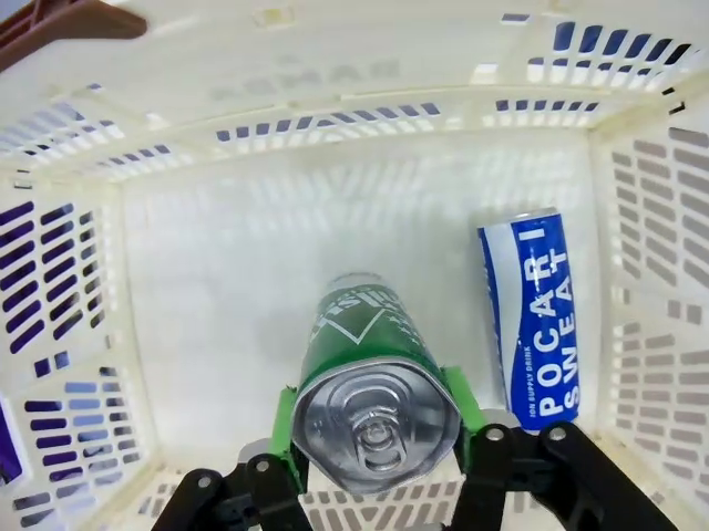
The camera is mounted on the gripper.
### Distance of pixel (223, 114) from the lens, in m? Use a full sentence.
In this image, the depth of pixel (223, 114) is roughly 0.165 m.

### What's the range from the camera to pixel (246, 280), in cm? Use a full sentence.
The estimated depth of pixel (246, 280) from the camera is 27.0 cm.

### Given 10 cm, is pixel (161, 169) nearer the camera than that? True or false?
False.

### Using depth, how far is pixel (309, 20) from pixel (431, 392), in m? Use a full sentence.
The vector from pixel (309, 20) to pixel (431, 392) has a length of 0.111 m.

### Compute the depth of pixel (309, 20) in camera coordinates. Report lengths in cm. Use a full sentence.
Pixel (309, 20) has a depth from the camera of 9.5 cm.

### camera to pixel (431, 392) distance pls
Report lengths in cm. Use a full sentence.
The distance between the lens and pixel (431, 392) is 11.2 cm.

